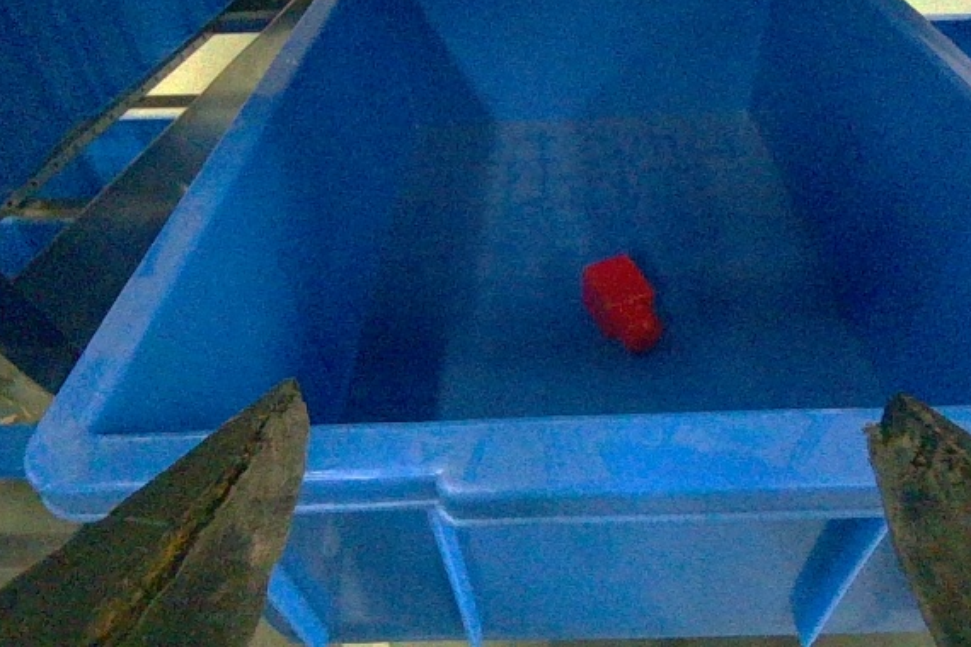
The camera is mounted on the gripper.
required jaw opening for the red block at <620, 297>:
42 mm
the red block at <620, 297> max extent:
62 mm
